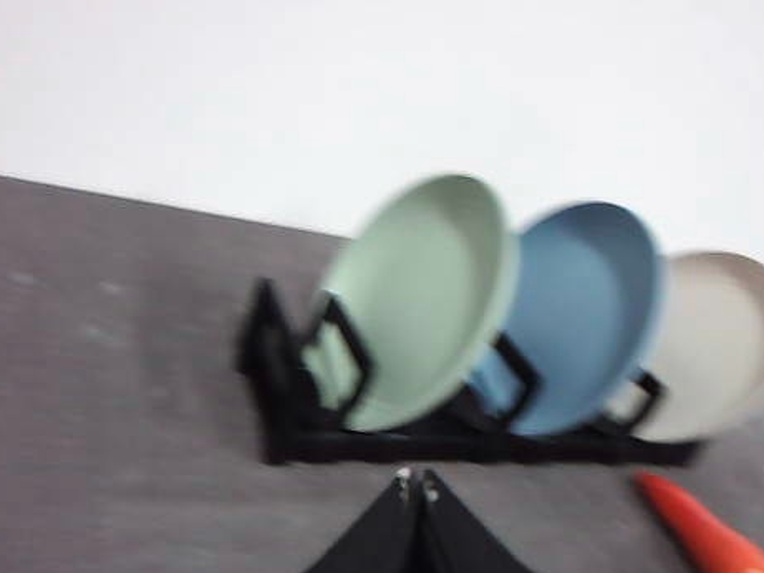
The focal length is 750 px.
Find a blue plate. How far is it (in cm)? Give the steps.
Position in the image: (587, 308)
Edge pixels: (558, 432), (602, 205)
Size in the image = √((602 − 558)² + (432 − 205)²) = 231 px
True size ≈ 19.1 cm
Distance = focal length × true size ÷ size in the image = 750 × 19.1 ÷ 231 = 62.0 cm
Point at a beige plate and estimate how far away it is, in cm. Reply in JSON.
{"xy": [723, 343], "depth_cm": 67.4}
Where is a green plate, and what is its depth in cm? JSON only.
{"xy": [418, 295], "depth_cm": 55.8}
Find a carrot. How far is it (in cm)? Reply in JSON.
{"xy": [710, 542], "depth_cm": 54.2}
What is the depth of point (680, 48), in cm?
92.2
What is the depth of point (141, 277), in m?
0.65
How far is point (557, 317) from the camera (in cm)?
62.6
